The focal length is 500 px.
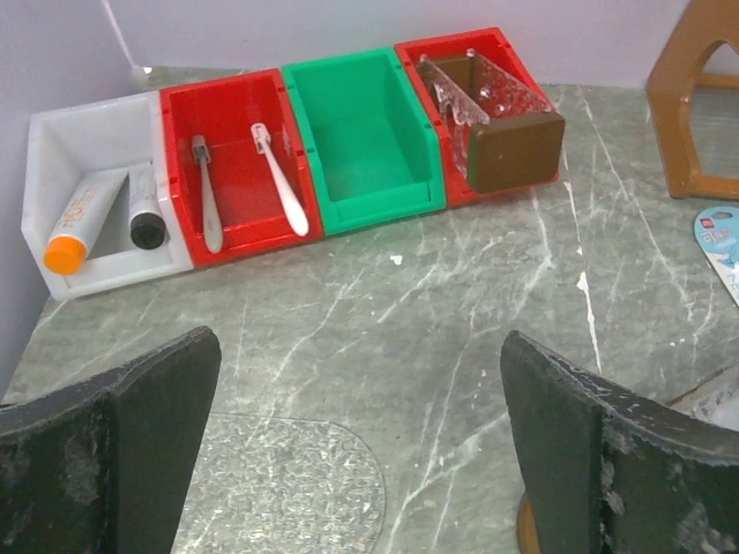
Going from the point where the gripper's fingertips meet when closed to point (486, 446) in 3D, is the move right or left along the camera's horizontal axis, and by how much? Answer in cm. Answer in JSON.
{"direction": "right", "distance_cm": 9.7}

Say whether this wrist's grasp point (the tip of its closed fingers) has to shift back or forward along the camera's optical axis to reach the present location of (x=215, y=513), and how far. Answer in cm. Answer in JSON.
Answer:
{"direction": "forward", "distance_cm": 22.2}

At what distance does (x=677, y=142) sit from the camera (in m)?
0.52

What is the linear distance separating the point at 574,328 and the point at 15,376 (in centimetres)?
48.9

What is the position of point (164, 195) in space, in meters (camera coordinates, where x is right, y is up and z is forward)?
(-0.174, 0.069, 0.425)

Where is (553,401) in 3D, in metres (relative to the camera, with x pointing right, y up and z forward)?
(0.038, -0.026, 0.102)

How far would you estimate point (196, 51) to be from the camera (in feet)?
2.05

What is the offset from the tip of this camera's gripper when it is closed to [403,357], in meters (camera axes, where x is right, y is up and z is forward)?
(0.033, -0.051, 0.282)

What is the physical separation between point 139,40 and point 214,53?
0.09 m

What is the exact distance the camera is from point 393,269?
0.48m

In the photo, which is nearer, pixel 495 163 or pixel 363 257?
pixel 495 163

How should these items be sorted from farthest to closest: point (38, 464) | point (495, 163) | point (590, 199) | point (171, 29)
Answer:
point (171, 29) → point (590, 199) → point (495, 163) → point (38, 464)

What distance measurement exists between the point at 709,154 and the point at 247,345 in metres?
0.53

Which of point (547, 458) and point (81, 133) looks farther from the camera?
point (81, 133)

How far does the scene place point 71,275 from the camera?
43.0 cm

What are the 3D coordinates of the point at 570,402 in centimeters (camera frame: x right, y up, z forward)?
(3.8, -2.4, 9.3)

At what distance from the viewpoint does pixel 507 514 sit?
36.7 cm

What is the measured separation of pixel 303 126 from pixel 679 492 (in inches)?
17.63

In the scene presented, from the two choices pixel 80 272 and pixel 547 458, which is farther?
pixel 80 272

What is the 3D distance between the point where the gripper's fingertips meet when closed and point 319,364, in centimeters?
28.8

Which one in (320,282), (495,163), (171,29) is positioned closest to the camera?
(495,163)

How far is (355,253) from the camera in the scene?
1.597 ft

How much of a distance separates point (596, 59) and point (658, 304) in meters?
0.31

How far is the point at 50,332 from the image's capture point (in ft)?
1.47

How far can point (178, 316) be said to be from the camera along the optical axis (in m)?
0.46

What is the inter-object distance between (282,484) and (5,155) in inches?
14.86

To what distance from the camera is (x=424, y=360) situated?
42.9cm
